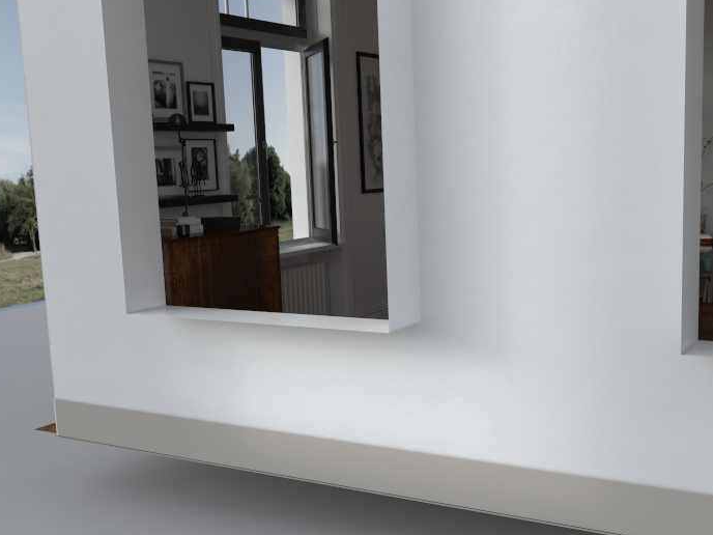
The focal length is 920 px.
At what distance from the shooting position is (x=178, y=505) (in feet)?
18.4

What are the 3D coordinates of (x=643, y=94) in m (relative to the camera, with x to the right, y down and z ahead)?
(1.15, -0.69, 3.68)

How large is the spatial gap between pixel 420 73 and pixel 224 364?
1.93 m

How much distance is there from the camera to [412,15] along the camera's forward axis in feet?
13.8

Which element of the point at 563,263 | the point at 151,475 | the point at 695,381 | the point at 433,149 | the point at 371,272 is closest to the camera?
the point at 695,381

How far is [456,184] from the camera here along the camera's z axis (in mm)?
4173

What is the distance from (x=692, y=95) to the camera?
11.2 ft

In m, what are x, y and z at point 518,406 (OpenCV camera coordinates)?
(0.74, 0.63, 4.13)

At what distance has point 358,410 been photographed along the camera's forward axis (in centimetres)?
461

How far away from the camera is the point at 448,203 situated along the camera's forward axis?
421 cm

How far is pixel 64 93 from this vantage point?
5448 mm

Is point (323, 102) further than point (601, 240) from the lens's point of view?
Yes

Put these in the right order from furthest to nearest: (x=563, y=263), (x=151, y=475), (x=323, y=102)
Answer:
(x=323, y=102) → (x=151, y=475) → (x=563, y=263)

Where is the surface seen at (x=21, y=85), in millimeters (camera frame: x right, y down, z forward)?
(-3415, -1850, 9587)

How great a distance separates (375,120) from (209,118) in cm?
244

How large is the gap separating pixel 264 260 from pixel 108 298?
1394 millimetres

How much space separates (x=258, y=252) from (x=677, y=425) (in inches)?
136

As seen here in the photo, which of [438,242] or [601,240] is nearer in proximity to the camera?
[601,240]

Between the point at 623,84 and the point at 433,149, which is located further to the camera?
the point at 433,149

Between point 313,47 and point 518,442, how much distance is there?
491 cm

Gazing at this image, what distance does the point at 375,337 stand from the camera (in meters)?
4.50

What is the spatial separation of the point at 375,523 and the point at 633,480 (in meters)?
1.79

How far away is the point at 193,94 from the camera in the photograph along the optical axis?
6.81m
